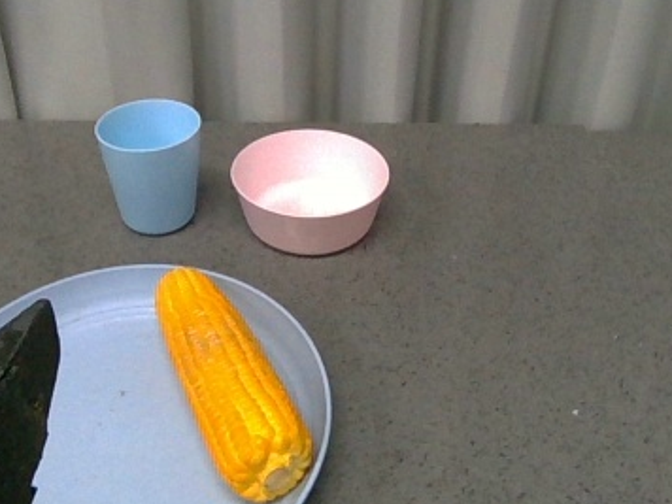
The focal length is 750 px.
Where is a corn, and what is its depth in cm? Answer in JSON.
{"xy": [231, 382], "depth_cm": 38.5}
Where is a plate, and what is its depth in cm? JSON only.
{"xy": [104, 463], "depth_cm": 39.7}
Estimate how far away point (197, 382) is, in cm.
39.4
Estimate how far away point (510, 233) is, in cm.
57.7
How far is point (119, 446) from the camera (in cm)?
40.6
